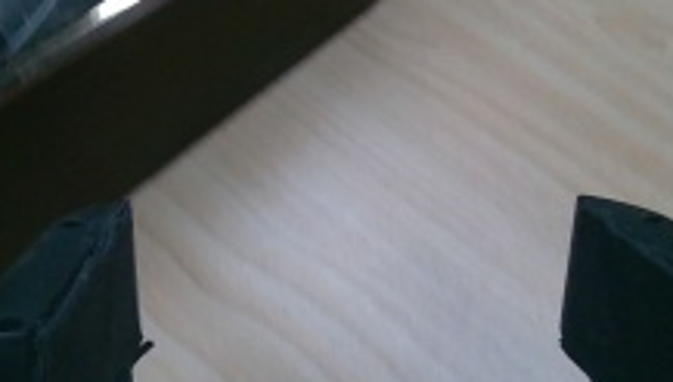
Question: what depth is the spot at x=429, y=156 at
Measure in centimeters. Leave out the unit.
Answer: 22.6

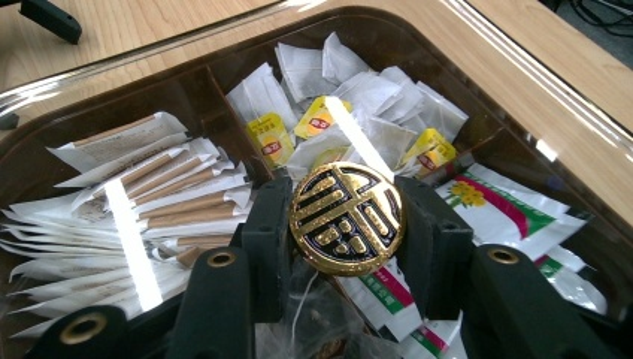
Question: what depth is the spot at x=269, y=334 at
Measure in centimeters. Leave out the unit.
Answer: 13.0

